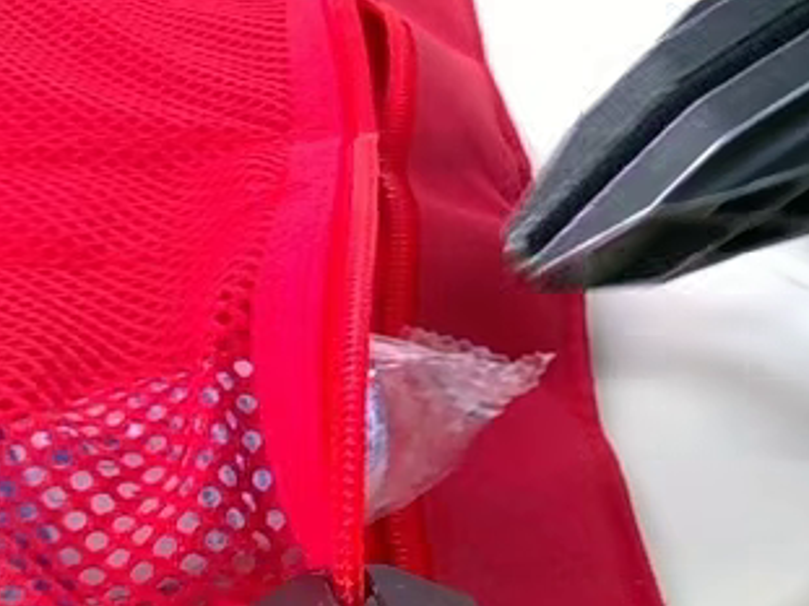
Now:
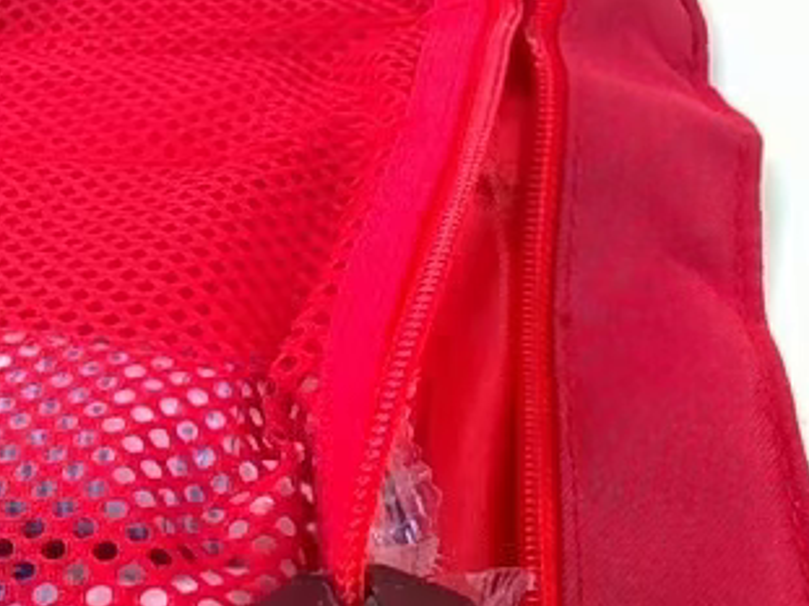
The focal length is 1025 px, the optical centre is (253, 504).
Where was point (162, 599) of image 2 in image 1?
moved
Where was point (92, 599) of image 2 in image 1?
moved
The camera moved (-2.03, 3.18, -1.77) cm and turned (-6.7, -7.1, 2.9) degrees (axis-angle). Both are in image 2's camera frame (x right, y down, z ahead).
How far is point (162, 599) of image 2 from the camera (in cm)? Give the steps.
In image 1: it moved, so can't triangulate
Depth ≈ 10.4 cm
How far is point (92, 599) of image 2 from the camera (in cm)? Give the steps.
In image 1: it moved, so can't triangulate
Depth ≈ 10.5 cm
